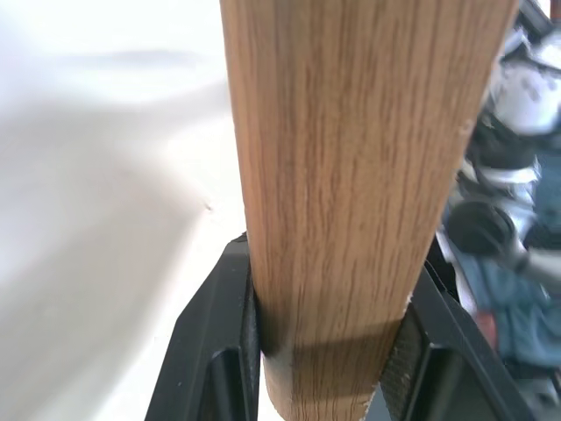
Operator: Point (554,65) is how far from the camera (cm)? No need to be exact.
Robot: Approximately 23 cm.
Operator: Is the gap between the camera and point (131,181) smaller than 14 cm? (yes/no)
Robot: No.
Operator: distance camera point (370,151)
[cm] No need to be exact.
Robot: Somewhere near 5 cm.
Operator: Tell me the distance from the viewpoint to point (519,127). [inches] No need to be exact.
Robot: Looks like 10 in.
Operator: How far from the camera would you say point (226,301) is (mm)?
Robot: I'd say 62 mm.
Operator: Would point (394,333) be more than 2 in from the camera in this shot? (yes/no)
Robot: Yes.
